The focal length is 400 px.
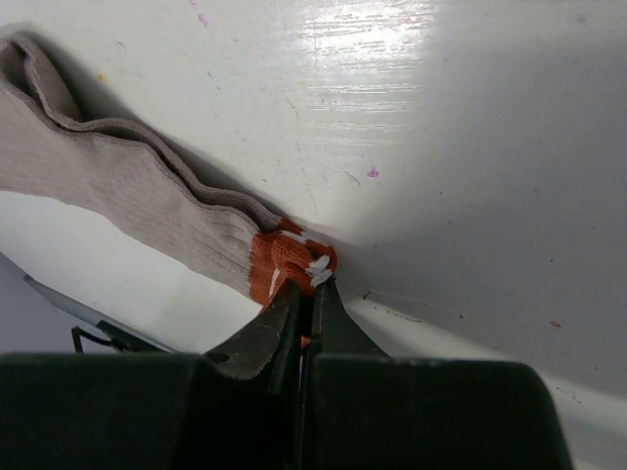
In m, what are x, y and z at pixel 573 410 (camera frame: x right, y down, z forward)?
(0.092, 0.062, 0.136)

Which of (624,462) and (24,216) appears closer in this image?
(624,462)

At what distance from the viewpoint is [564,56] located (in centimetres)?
6.1

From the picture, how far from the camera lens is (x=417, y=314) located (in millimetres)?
141

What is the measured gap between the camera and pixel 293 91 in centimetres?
9.4

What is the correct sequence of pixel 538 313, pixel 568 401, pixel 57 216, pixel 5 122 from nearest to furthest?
1. pixel 538 313
2. pixel 568 401
3. pixel 5 122
4. pixel 57 216

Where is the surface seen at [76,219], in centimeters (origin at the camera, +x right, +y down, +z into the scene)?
(-16.1, -1.0, 27.2)

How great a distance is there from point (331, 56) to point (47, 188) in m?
0.207

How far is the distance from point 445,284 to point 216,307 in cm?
17.7

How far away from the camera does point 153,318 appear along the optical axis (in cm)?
39.5

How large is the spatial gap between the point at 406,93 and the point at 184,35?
5.7cm

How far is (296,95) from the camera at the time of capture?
0.094m

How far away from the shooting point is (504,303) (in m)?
0.112

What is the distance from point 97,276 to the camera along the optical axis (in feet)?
1.254

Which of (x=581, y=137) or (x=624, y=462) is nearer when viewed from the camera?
(x=581, y=137)

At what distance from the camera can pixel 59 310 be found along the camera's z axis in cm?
70.4

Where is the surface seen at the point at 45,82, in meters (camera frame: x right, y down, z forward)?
(-0.090, -0.051, 0.135)

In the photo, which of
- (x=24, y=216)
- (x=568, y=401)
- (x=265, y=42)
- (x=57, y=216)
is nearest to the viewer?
(x=265, y=42)

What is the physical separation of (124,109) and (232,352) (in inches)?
3.94

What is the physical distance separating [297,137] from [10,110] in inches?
5.20

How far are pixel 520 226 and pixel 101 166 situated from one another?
0.150 meters

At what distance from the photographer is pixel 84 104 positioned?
14.7 cm

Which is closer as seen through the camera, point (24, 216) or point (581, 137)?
point (581, 137)
